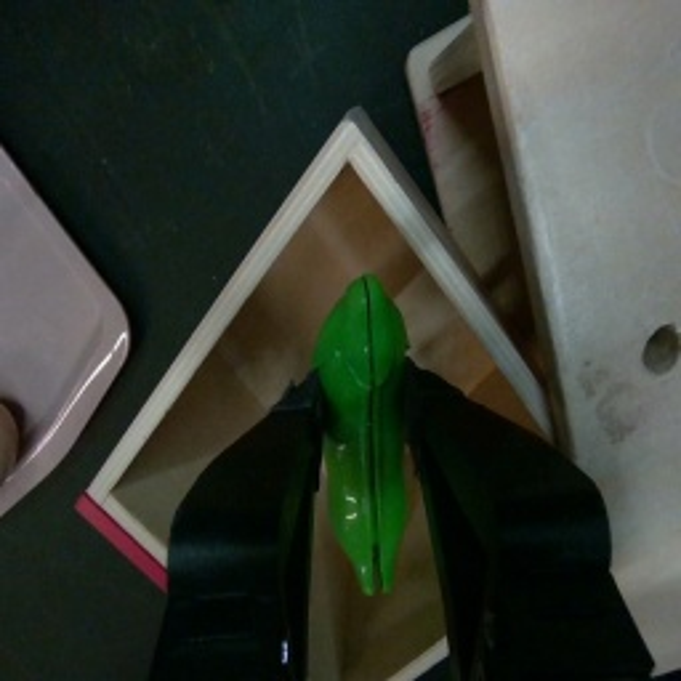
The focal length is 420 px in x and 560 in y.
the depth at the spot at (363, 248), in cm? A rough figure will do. 18 centimetres
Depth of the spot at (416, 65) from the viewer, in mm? 167 millimetres
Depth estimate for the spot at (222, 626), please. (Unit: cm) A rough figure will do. 7 centimetres
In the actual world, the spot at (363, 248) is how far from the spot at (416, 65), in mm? 59 millimetres
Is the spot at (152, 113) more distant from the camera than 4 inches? yes
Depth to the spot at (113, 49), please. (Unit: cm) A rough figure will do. 17 centimetres
